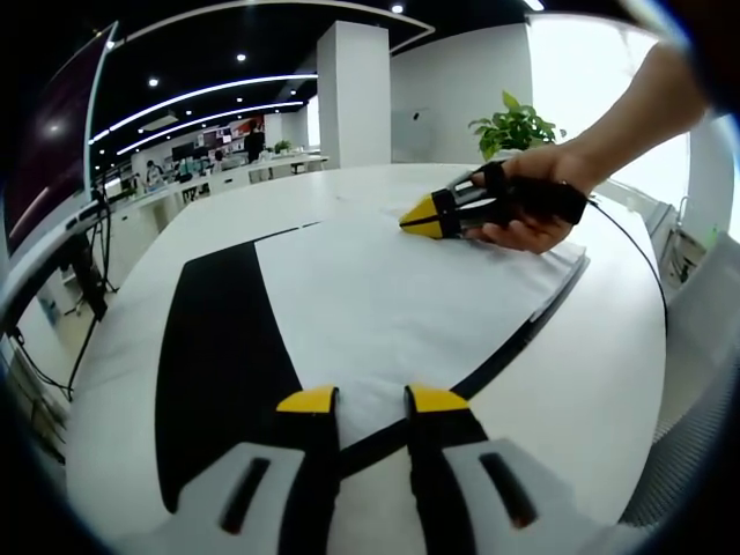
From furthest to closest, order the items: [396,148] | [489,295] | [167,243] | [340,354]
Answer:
[396,148], [167,243], [489,295], [340,354]

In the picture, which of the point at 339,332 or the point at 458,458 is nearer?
the point at 458,458

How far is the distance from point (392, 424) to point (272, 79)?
5598 mm

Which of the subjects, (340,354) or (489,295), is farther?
(489,295)

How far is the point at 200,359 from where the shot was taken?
138 millimetres

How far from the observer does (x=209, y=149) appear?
3.42m

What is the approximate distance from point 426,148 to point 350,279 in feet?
10.95

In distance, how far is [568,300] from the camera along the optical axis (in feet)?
0.60

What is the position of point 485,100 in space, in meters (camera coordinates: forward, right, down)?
(1.991, 1.275, -2.012)

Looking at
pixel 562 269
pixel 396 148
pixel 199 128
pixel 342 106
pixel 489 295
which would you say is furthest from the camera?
pixel 199 128

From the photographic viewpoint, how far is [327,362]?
0.464 feet

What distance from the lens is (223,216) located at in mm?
461

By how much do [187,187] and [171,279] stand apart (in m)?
2.17

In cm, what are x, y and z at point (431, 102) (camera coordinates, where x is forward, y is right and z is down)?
(257.7, 79.6, -235.0)

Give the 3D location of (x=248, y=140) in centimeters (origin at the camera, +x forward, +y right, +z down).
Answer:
(337.1, -218.2, -240.6)

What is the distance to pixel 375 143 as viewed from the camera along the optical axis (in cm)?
267.9

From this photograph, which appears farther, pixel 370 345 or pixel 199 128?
pixel 199 128

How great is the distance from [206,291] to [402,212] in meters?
0.29

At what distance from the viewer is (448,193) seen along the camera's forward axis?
0.23 meters

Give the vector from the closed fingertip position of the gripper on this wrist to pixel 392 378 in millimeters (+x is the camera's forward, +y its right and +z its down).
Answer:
(15, 8, -1)

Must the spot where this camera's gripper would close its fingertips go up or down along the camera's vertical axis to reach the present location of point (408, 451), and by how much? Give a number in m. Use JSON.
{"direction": "down", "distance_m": 0.024}

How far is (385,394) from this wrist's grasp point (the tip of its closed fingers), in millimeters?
8

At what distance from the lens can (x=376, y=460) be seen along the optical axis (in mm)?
91

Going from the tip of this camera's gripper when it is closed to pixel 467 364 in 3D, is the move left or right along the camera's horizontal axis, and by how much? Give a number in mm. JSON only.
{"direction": "right", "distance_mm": 55}

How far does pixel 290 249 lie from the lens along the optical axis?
282 mm

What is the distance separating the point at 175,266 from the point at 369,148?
2.87 m

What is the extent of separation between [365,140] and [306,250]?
2828 mm
